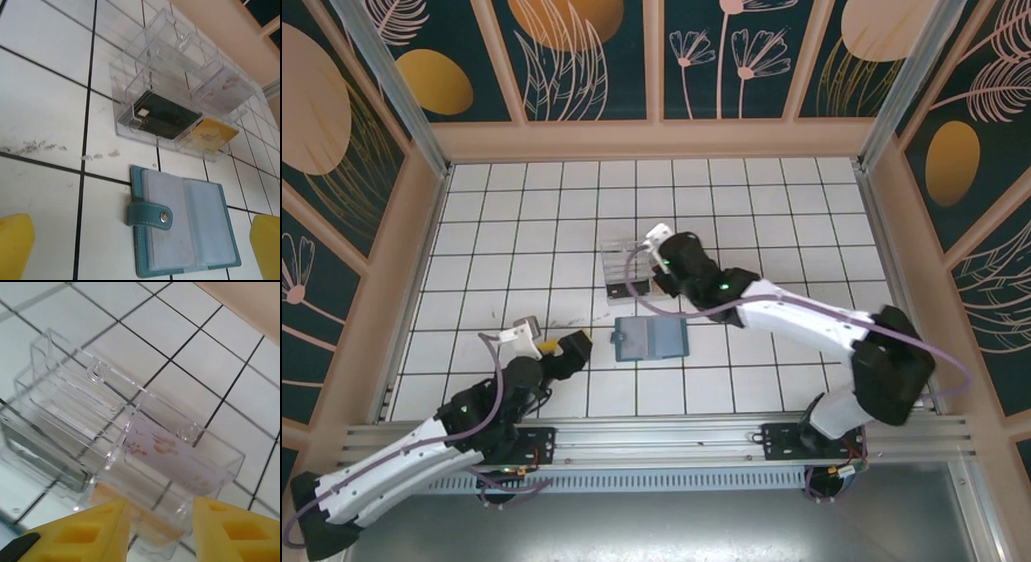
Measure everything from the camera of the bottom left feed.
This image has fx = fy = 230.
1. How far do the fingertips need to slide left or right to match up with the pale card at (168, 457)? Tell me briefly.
0.8 centimetres to the right or so.
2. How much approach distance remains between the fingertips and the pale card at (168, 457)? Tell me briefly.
Roughly 9.5 centimetres ahead of the tips.
